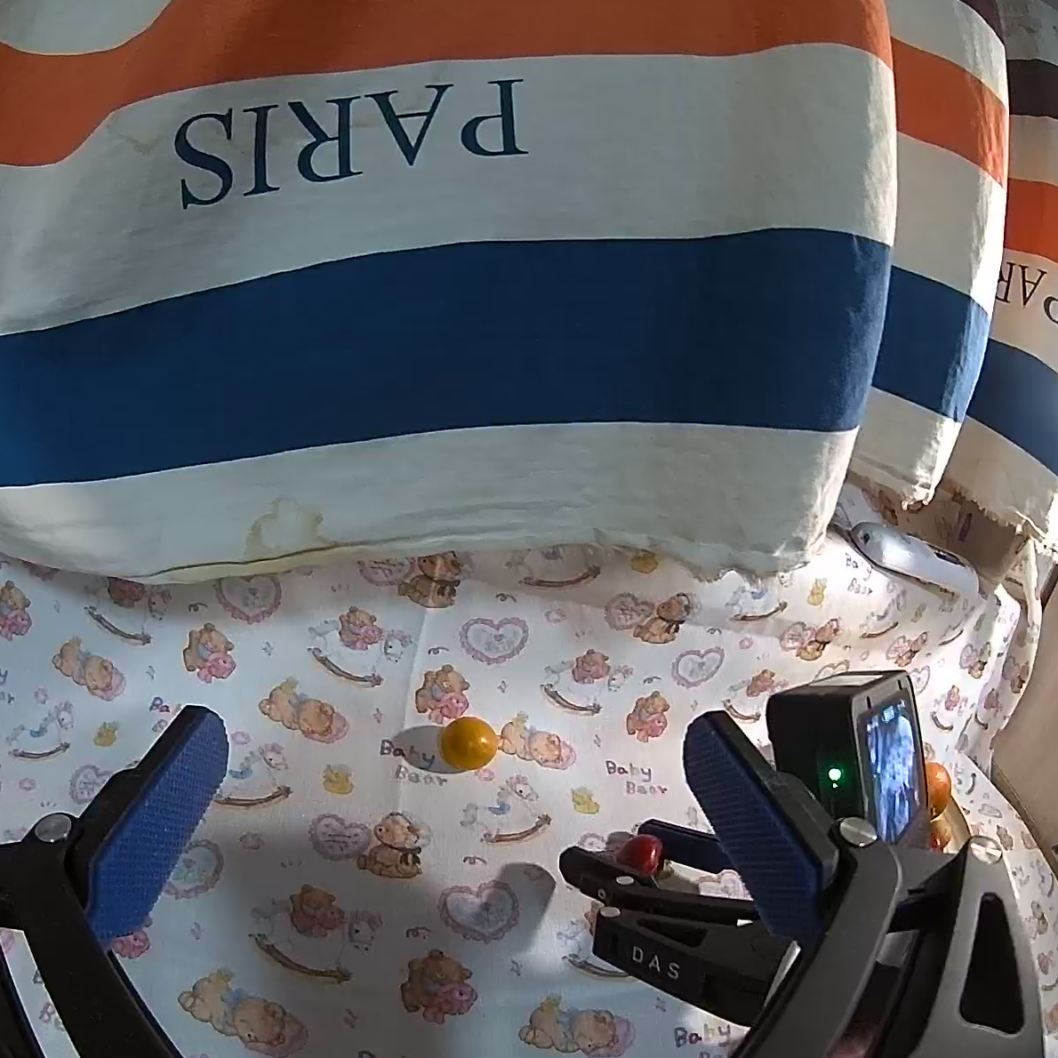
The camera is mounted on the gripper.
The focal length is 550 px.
will need to grip the little orange ball at column 466, row 744, how wide is it
Use inches.
Answer: About 1.2 inches across.
What distance separates the little orange ball at column 466, row 744 from the camera? Use inches.
Answer: I'd estimate 10.6 inches.
